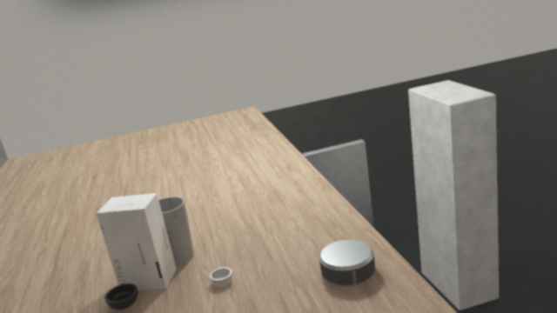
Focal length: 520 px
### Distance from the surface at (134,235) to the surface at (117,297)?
0.11 m.

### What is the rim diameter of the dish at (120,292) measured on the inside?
0.04 m.

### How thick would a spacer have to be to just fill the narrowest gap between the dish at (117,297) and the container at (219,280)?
0.12 m.

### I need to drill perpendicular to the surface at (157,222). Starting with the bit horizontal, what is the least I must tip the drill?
0 degrees.

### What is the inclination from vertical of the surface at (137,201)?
90 degrees.

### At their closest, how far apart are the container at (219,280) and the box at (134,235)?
0.08 m.

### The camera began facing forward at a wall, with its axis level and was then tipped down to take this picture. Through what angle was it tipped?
20 degrees.

